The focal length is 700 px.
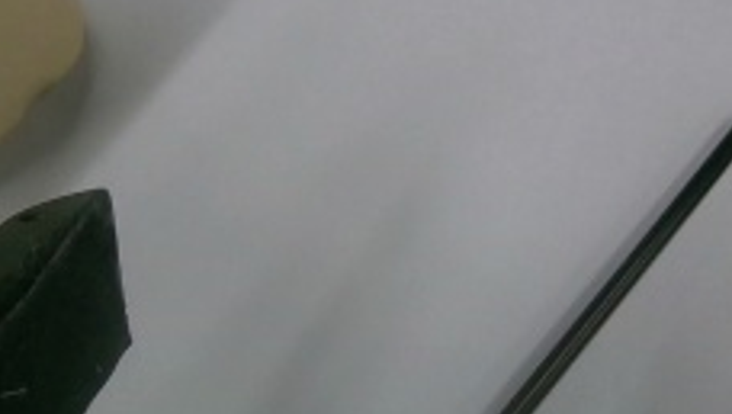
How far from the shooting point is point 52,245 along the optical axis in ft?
0.250

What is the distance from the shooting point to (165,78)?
20.1cm

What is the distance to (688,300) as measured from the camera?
18.5 centimetres

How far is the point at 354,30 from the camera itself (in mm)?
207

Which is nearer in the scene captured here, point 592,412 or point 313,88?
point 592,412

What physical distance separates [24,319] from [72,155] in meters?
0.136

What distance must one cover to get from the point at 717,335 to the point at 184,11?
0.575 feet

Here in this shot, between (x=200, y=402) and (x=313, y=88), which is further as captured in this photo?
(x=313, y=88)

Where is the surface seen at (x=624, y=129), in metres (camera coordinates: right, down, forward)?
(0.074, -0.022, 0.199)

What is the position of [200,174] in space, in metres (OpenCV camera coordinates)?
(-0.046, -0.009, 0.193)

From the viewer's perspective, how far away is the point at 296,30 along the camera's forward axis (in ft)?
0.677

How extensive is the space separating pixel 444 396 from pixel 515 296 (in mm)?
32

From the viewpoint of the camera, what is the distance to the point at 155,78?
7.92 inches

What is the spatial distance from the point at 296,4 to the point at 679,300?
13.7cm

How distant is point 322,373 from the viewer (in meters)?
0.179

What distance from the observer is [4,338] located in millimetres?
66

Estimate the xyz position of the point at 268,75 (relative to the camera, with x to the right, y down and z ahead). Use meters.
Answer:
(-0.029, -0.039, 0.202)

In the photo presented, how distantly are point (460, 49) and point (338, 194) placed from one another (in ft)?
0.190

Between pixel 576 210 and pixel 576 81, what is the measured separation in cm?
4.0

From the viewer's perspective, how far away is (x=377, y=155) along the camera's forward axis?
0.642ft
